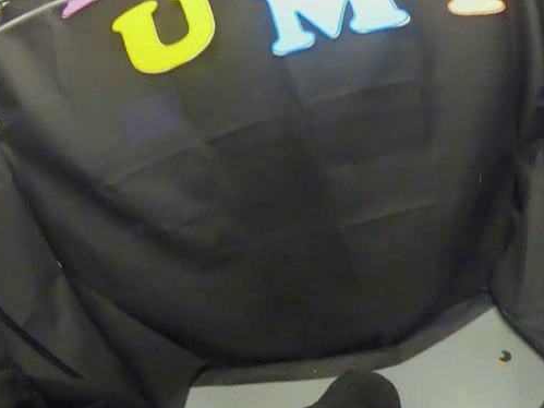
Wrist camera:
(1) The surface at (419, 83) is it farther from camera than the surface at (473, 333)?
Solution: No
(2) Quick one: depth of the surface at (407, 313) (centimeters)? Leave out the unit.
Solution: 116.2
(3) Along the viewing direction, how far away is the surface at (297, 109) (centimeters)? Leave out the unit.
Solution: 97.3
